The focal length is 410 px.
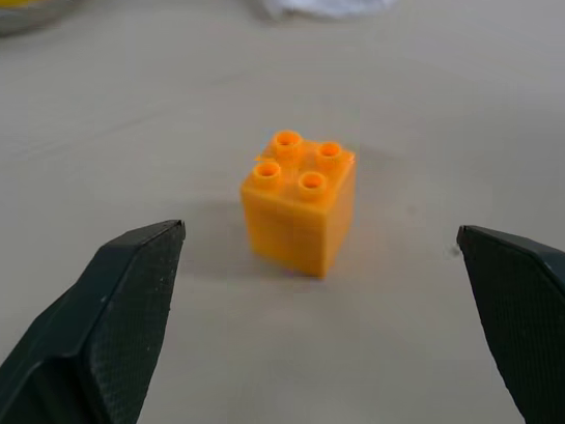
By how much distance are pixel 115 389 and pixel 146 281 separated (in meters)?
0.02

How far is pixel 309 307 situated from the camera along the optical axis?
14.9 cm

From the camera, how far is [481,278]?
90 millimetres

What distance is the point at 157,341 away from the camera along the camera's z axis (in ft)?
0.27

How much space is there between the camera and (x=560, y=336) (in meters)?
0.06

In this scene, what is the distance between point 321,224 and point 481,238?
6.1 centimetres

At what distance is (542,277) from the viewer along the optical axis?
0.225 feet

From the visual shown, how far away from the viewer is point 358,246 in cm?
16.8

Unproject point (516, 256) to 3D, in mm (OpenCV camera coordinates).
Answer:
(45, 9, 76)

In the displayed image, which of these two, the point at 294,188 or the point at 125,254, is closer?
the point at 125,254

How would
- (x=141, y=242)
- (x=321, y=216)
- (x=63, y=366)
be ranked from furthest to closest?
(x=321, y=216) > (x=141, y=242) > (x=63, y=366)

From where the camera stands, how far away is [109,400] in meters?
0.06

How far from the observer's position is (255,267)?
0.545 ft

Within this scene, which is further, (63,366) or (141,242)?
(141,242)

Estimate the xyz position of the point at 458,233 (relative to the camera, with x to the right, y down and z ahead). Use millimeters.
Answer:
(45, 6, 103)

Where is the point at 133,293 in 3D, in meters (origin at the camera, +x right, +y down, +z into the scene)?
(-0.026, 0.014, 0.071)

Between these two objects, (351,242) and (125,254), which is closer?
(125,254)

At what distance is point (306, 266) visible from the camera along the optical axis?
16.1cm

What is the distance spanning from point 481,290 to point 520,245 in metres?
0.02

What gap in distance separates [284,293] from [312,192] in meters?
0.04

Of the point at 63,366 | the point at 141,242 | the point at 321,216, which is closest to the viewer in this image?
the point at 63,366

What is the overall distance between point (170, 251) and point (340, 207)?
7.9cm
